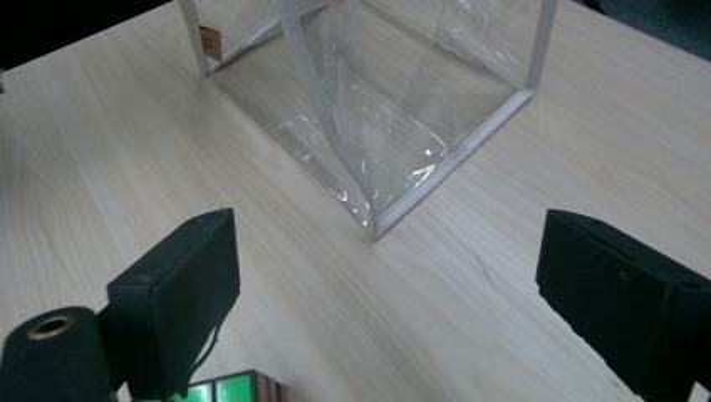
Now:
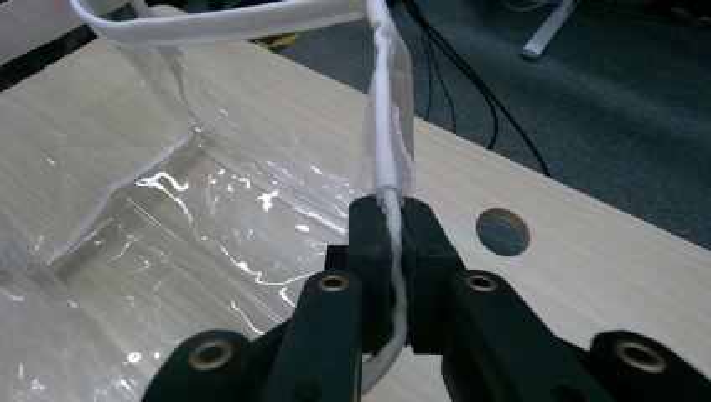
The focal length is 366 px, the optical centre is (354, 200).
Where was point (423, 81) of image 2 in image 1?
hidden
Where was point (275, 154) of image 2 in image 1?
[493, 51]
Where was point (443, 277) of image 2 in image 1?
on the gripper
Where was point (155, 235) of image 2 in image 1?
[367, 97]
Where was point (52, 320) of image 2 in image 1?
[272, 146]
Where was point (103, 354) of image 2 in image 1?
[314, 183]
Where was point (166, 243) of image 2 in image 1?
[378, 106]
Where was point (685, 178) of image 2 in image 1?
out of view
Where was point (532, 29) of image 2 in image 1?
out of view
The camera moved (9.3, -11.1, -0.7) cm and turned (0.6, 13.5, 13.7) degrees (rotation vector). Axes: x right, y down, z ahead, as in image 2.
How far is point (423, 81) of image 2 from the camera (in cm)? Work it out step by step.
In image 1: hidden, so can't triangulate
Estimated depth ≈ 139.1 cm
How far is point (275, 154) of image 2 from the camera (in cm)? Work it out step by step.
In image 1: (493, 51)
Lens distortion: small
Corrected for the turn = (493, 51) rotated by (-0.6, -13.5, -13.7) degrees = (365, 45)
Shift in y = 45 - 154 = -109 px
Pixels from centre = 45 - 200 = -155 px
Depth = (focal length × move down - pixels from centre × move ahead) / shift = (366 × (-11.1) - (-155) × (-0.7)) / (-109) = (-4062.6 - 108.5) / (-109) = -4171.1 / (-109) = 38.3 cm
